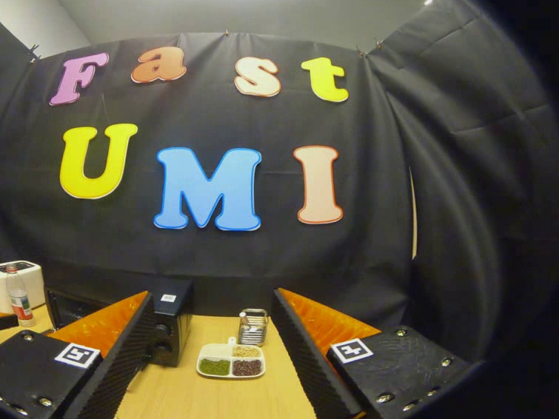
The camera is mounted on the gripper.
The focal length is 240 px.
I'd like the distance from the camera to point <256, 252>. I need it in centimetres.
71.9 centimetres
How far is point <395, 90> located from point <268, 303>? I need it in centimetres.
106.4 centimetres
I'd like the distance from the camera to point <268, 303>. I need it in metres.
0.730 metres
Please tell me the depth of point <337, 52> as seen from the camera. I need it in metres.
0.870 metres
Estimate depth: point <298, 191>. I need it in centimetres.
75.8 centimetres
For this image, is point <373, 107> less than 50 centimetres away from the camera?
no
